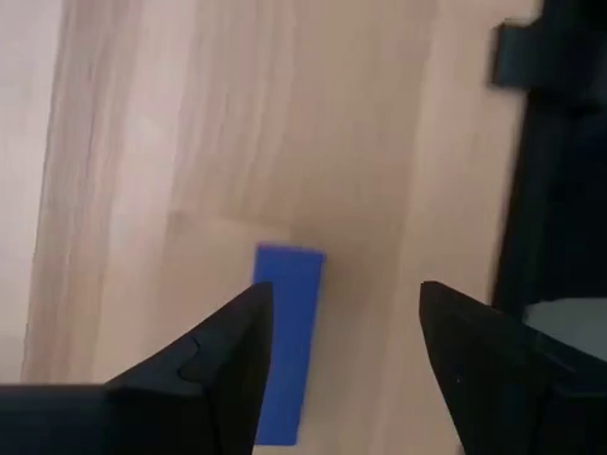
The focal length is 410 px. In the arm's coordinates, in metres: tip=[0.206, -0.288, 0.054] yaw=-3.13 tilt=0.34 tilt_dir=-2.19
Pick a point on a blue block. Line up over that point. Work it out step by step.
Blue block: pixel (286, 264)
Where the gripper would land: (302, 269)
Error right in the picture ≈ -0.010 m
Error up in the picture ≈ 0.005 m
Picture right, in the arm's axes = (cos(yaw), sin(yaw)) = (cos(-3.13), sin(-3.13)) = (-1.000, -0.012)
Picture up, in the arm's axes = (-sin(yaw), cos(yaw)) = (0.012, -1.000)
Move = error right * picture right + error up * picture up = -0.010 * (-1.000, -0.012) + 0.005 * (0.012, -1.000) = (0.010, -0.005) m
New position = tip + move = (0.206, -0.288) + (0.010, -0.005) = (0.216, -0.293) m
Distance to move = sqrt(0.010^2 + (-0.005)^2) = 0.011 m
Lined up before the move (within 0.02 m)? 0.011 < 0.02, so yes
